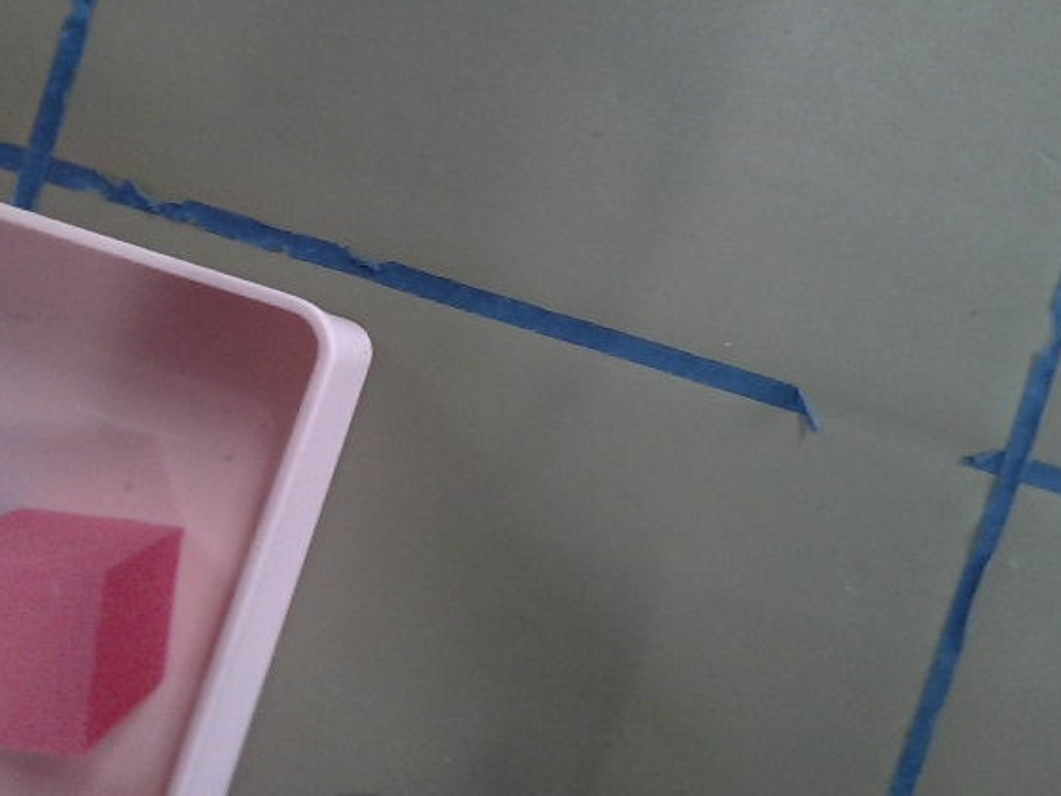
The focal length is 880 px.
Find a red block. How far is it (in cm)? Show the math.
Location: (65, 592)
Opposite edges: (47, 751), (74, 515)
Size in the image = sqrt((74 - 47)^2 + (751 - 515)^2) = 238 px
Actual size: about 8.1 cm
Depth = focal length * actual size / size in the image = 880 * 8.1 / 238 = 29.9 cm
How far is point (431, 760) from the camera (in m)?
0.34
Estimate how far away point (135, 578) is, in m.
0.30
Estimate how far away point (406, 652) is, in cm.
34.2
